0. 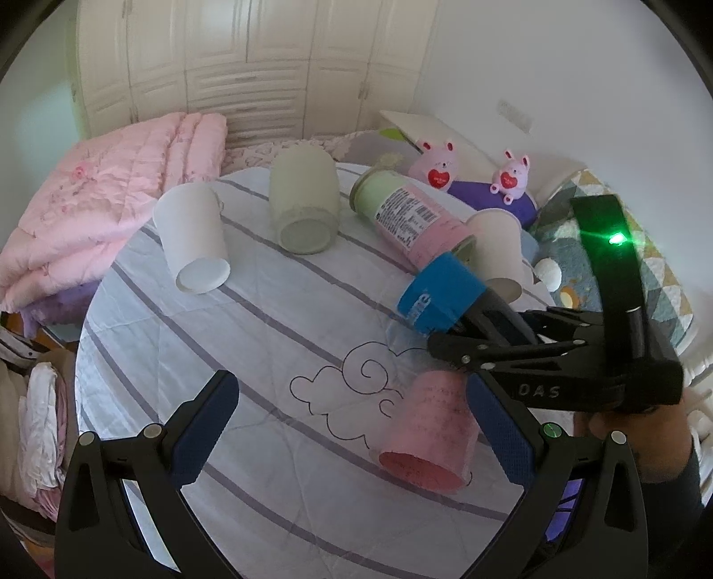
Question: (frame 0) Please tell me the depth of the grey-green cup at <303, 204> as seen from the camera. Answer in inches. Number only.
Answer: 9

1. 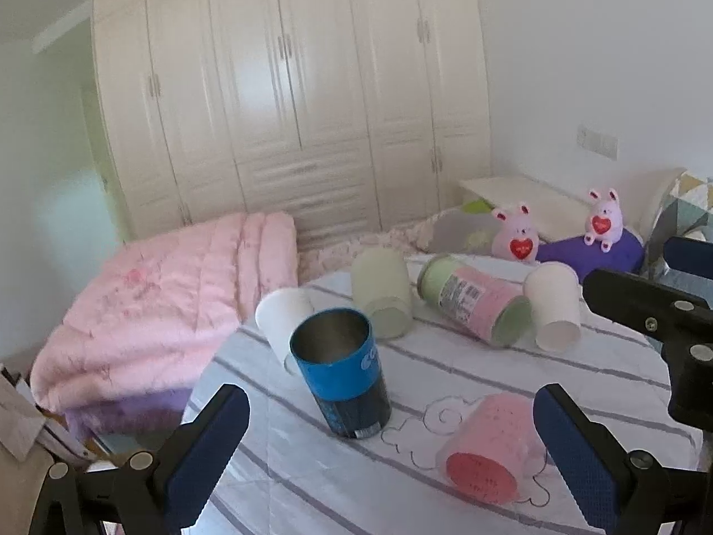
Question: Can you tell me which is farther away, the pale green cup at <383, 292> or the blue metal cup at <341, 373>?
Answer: pale green cup

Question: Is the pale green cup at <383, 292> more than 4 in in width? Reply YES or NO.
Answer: NO

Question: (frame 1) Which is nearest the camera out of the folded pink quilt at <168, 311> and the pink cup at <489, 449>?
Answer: pink cup

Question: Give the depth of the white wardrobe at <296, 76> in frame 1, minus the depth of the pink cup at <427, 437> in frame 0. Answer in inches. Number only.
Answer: 58

